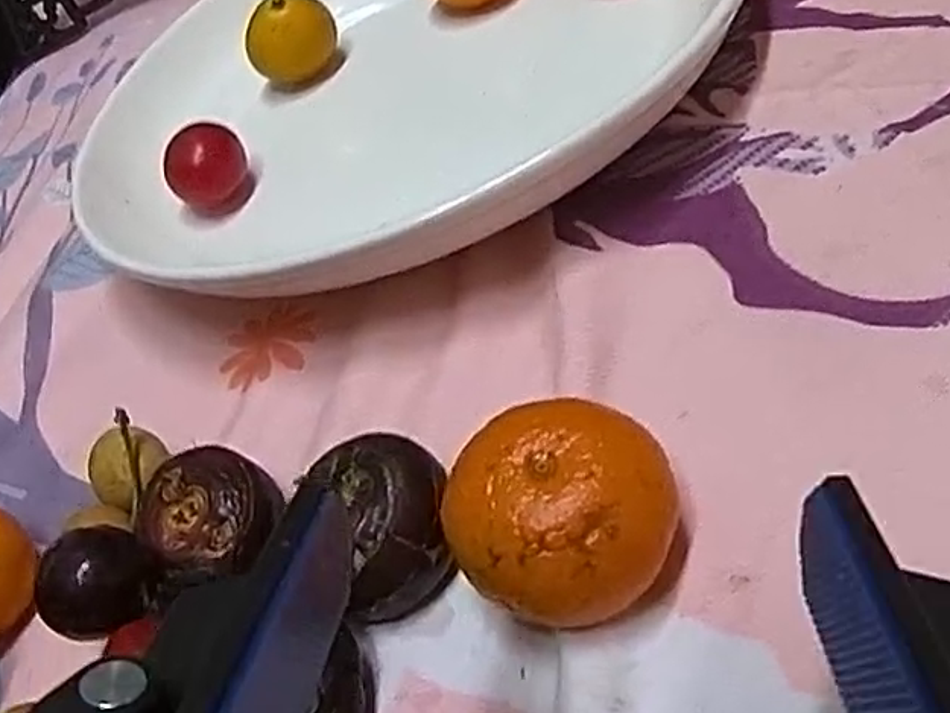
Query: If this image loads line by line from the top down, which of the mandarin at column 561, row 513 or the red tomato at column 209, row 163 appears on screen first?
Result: the red tomato
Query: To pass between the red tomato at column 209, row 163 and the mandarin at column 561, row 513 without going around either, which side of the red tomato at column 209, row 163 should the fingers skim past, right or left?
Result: right
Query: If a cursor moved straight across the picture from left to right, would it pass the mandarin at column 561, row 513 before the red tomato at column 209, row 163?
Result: no
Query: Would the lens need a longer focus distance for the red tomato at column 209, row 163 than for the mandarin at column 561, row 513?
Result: yes
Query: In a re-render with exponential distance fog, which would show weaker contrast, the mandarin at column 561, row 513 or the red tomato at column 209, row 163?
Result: the red tomato
